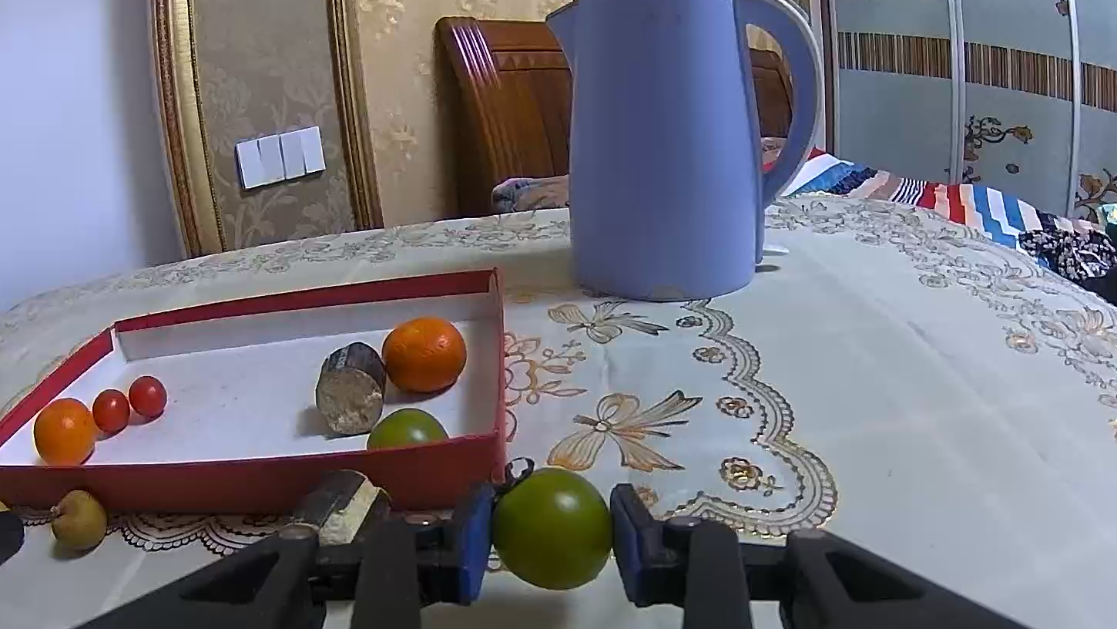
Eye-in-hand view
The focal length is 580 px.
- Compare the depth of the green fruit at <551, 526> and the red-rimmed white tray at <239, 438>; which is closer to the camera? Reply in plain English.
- Weighing the green fruit at <551, 526> against the red-rimmed white tray at <239, 438> for camera distance, the nearer is the green fruit.
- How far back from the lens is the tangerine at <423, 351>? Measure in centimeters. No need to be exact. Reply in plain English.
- Seen from the camera, the tangerine at <423, 351> lies at a depth of 29 centimeters.
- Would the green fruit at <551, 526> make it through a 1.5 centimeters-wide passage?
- Nope.
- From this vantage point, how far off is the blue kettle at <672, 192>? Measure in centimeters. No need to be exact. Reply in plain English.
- In camera coordinates, the blue kettle at <672, 192> has a depth of 38 centimeters.
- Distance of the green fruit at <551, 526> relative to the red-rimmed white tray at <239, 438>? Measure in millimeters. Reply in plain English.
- The estimated distance from the green fruit at <551, 526> to the red-rimmed white tray at <239, 438> is 225 millimeters.
